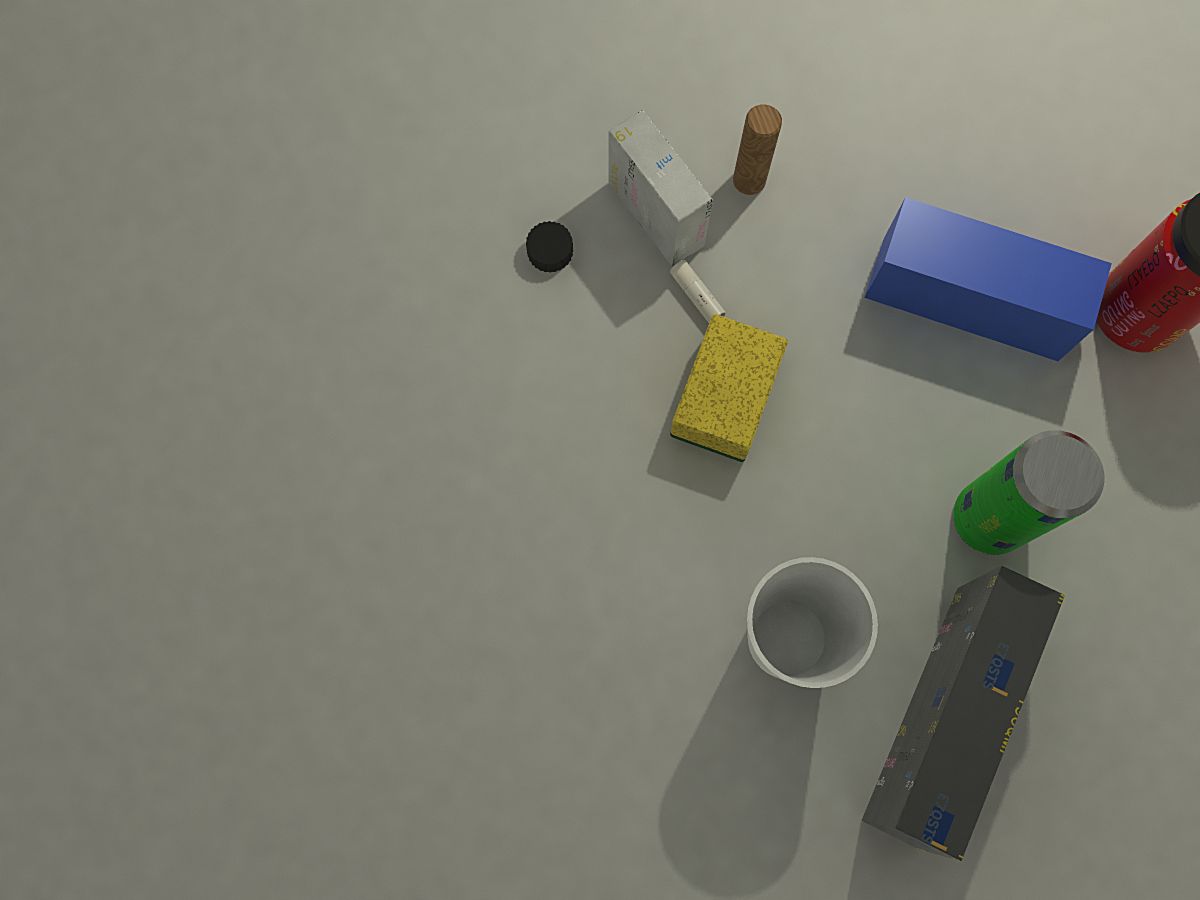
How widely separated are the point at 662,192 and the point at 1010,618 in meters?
0.355

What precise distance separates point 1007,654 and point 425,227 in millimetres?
501

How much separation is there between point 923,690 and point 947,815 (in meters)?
0.103

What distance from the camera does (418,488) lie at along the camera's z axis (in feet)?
2.713

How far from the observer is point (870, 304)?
86.0 centimetres

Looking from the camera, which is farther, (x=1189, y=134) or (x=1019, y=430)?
(x=1189, y=134)

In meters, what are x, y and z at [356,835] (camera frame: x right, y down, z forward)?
(-0.158, 0.250, 0.768)

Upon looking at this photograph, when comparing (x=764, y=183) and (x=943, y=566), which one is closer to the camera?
(x=943, y=566)

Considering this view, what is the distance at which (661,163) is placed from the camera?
2.645ft

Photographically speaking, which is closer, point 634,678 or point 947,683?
point 947,683

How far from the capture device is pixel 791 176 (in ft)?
2.910

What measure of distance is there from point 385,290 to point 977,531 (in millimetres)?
449

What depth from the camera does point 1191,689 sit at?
2.586ft

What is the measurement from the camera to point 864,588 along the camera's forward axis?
70.8 cm

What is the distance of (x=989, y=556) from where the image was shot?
81.2 cm

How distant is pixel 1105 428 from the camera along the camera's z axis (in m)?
0.835

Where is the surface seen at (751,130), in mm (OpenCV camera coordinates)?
(103, -216, 801)
